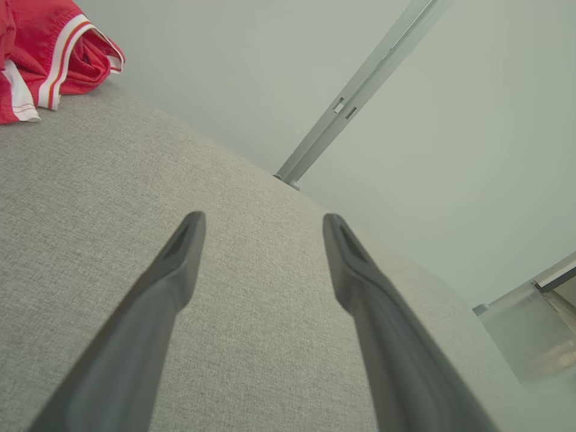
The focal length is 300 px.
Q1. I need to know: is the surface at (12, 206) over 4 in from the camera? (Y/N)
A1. Y

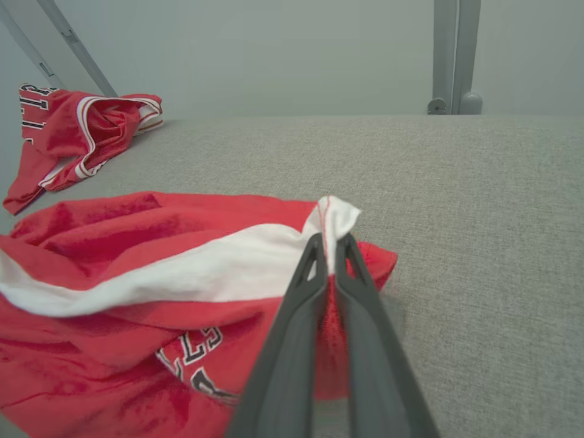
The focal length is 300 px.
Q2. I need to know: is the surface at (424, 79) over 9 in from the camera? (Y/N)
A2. Y

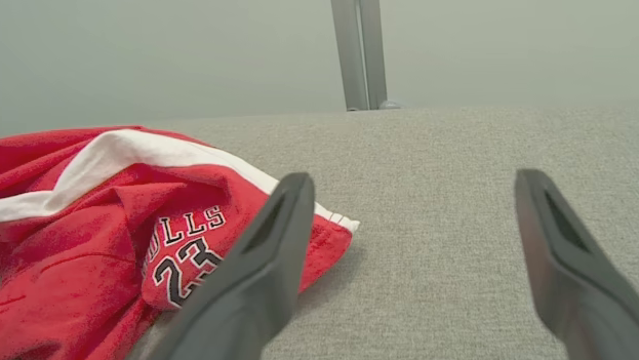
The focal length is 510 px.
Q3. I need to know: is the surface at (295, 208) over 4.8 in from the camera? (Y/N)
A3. N

